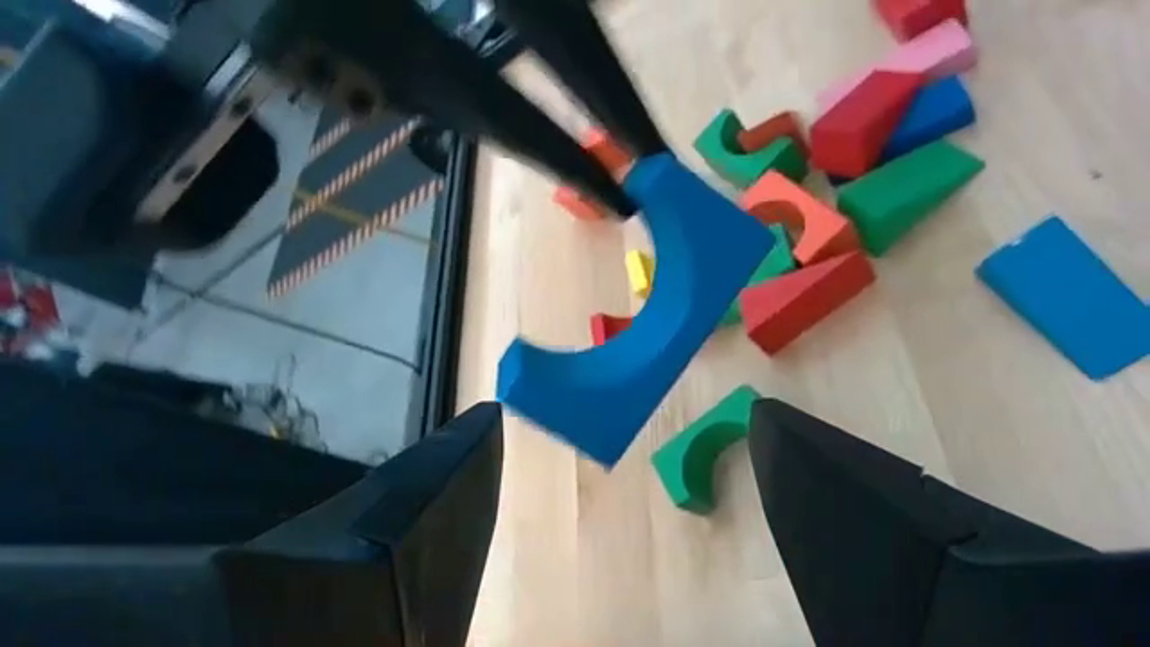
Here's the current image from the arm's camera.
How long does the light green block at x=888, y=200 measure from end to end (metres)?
0.064
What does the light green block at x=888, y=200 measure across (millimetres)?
31
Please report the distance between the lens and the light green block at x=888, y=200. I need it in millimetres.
275
